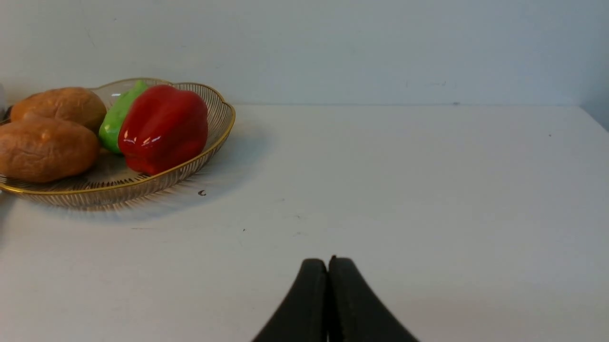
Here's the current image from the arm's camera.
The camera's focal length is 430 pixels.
Question: Of pixel 414,17 and pixel 419,228, which has the smaller depth? Format: JSON
Answer: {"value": "pixel 419,228"}

Question: Tell me: pixel 104,244 or pixel 287,309, which is nearer the camera? Format: JSON
Answer: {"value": "pixel 287,309"}

Question: Estimate the distance from the camera to pixel 26,290. Give it in millimetres. A rough figure will do. Format: JSON
Answer: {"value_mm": 311}

